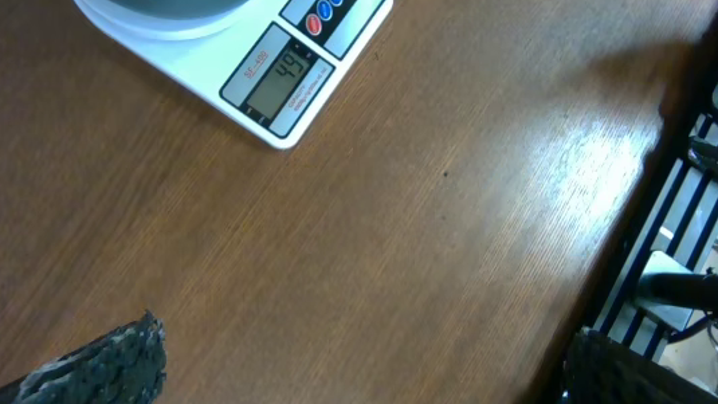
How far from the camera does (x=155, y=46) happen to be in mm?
301

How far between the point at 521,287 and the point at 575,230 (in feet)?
0.219

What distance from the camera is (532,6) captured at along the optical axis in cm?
36.4

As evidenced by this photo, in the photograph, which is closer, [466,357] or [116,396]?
[116,396]

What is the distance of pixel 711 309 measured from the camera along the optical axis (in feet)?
0.904

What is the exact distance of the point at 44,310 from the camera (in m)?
0.297

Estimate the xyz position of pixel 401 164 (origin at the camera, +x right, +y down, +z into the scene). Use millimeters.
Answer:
(33, -29, 336)

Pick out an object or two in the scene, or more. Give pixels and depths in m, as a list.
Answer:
- scale (294, 67): 0.315 m

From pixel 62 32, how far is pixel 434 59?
278 millimetres

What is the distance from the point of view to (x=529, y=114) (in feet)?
1.159

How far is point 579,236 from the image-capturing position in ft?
1.142

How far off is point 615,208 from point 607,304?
8.2 centimetres

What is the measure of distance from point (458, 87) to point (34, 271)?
0.334 m

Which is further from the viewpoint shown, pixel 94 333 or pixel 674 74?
pixel 674 74

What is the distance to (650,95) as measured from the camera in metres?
0.370

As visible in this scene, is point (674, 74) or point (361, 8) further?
point (674, 74)

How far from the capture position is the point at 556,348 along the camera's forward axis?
0.336 metres

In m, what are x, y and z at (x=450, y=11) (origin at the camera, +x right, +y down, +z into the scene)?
(0.076, -0.158, 0.355)
